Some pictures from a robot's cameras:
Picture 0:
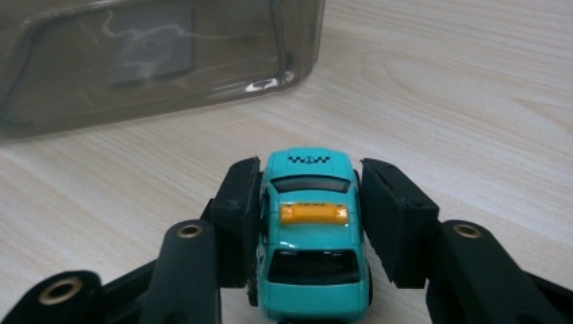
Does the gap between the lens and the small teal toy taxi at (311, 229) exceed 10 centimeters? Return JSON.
{"answer": false}

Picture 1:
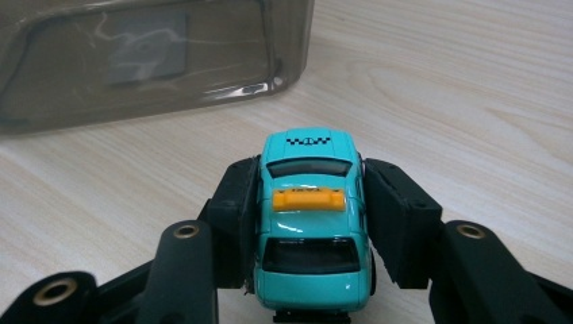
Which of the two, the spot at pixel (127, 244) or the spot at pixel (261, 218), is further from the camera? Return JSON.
{"answer": "spot at pixel (127, 244)"}

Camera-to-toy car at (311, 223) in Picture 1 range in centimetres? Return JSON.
{"answer_cm": 8.1}

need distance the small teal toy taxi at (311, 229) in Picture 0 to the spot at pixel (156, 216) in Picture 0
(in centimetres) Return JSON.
{"answer_cm": 8.3}

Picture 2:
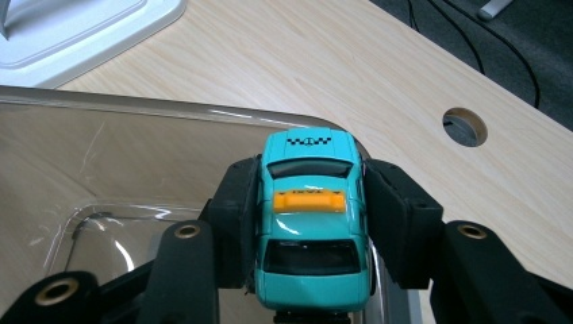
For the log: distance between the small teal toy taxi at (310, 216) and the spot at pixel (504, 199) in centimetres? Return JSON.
{"answer_cm": 29.2}

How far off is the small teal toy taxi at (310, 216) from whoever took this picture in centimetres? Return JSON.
{"answer_cm": 8.2}

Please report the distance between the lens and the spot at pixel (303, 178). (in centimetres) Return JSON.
{"answer_cm": 8.8}

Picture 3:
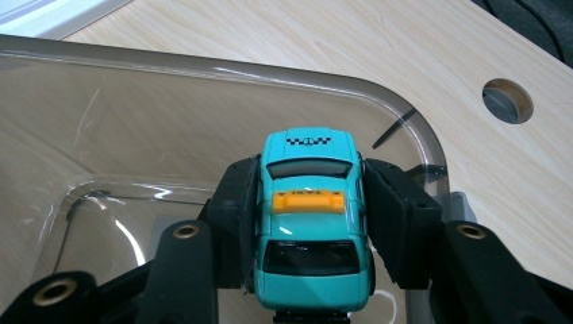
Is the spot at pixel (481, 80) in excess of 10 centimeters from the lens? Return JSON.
{"answer": true}

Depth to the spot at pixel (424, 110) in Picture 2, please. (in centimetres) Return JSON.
{"answer_cm": 32.2}

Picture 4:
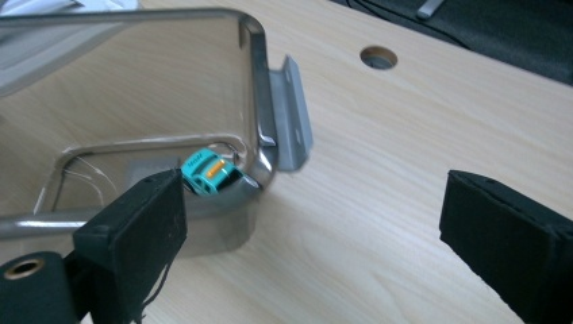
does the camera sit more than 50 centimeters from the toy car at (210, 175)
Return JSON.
{"answer": false}

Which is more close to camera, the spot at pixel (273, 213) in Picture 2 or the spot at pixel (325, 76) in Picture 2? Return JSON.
{"answer": "spot at pixel (273, 213) in Picture 2"}

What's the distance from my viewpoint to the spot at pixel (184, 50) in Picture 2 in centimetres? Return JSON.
{"answer_cm": 32.5}

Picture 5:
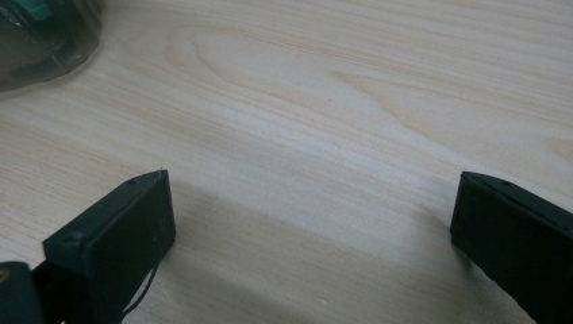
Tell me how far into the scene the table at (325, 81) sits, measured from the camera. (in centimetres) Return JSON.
{"answer_cm": 12.8}

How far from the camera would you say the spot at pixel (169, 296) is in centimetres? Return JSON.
{"answer_cm": 8.9}

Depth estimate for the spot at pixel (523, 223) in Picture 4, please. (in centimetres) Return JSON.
{"answer_cm": 6.5}

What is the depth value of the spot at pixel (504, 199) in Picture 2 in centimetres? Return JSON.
{"answer_cm": 28.6}

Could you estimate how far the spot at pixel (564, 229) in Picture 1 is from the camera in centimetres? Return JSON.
{"answer_cm": 12.7}

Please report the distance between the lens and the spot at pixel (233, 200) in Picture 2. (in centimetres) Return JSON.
{"answer_cm": 7.3}

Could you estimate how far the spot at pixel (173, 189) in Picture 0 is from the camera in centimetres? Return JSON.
{"answer_cm": 13.7}

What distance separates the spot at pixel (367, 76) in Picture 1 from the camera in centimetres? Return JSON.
{"answer_cm": 17.9}

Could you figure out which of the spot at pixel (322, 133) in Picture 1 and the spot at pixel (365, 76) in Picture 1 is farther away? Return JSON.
{"answer": "spot at pixel (365, 76) in Picture 1"}

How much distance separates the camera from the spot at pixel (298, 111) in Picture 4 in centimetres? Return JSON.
{"answer_cm": 19.1}

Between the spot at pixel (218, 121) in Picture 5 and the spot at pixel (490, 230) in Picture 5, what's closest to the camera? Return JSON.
{"answer": "spot at pixel (490, 230) in Picture 5"}

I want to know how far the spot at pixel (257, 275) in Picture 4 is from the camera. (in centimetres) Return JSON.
{"answer_cm": 24.2}

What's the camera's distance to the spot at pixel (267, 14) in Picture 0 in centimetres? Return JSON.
{"answer_cm": 20.3}

